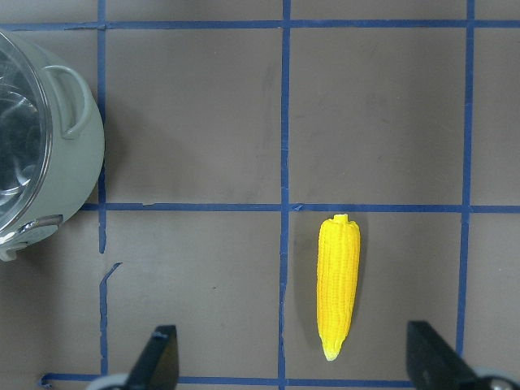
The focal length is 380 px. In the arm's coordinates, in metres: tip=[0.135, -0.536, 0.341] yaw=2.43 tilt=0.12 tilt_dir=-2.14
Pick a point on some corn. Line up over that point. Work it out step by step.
Corn: pixel (340, 237)
Going straight down, the gripper lands at: (277, 242)
Error right in the image: about 0.074 m
Error up in the image: about 0.009 m
Image right, in the arm's axes = (cos(yaw), sin(yaw)) = (cos(2.43), sin(2.43)) = (-0.757, 0.653)
Image up, in the arm's axes = (-sin(yaw), cos(yaw)) = (-0.653, -0.757)
Move = error right * image right + error up * image up = 0.074 * (-0.757, 0.653) + 0.009 * (-0.653, -0.757) = (-0.062, 0.042) m
Target = tip + move = (0.135, -0.536) + (-0.062, 0.042) = (0.073, -0.494) m
Length of the move = sqrt((-0.062)^2 + 0.042^2) = 0.075 m
Already lined up (within 0.02 m)? 0.075 >= 0.02, so no
